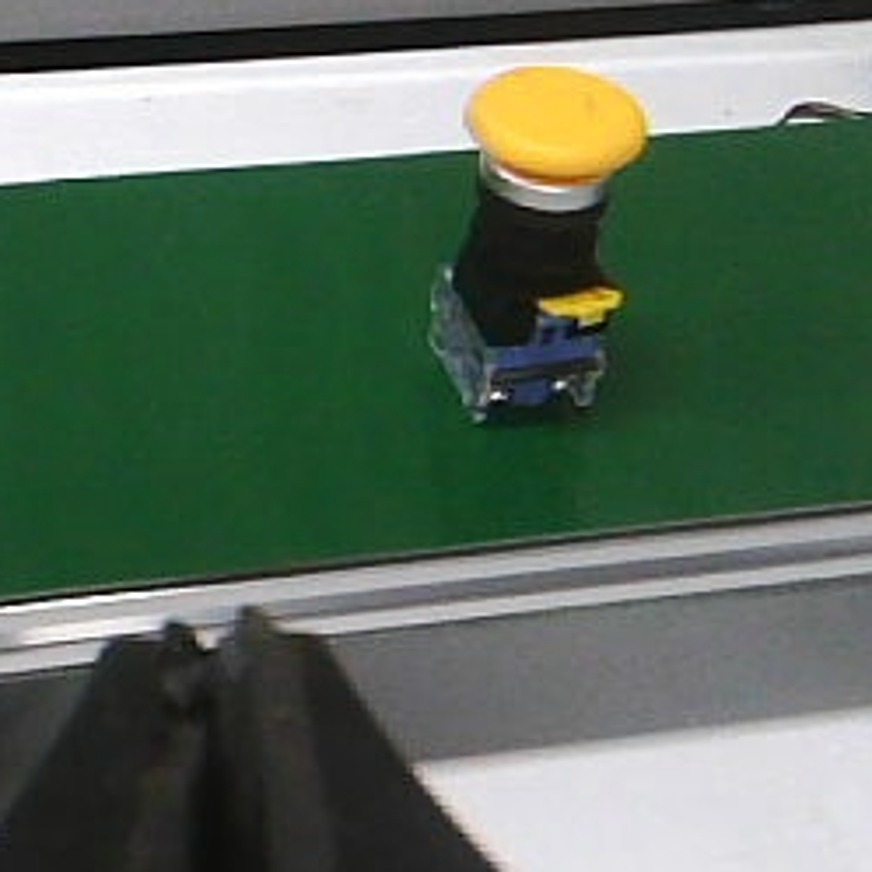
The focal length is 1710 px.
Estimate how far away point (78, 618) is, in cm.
35.4
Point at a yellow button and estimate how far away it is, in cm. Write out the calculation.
Location: (551, 124)
Opposite edges: (467, 126), (646, 126)
Size in the image = 646 - 467 = 179 px
True size ≈ 3.6 cm
Depth = focal length × true size / size in the image = 1710 × 3.6 / 179 = 34.4 cm
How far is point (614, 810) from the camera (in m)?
0.400
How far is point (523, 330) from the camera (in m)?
0.376
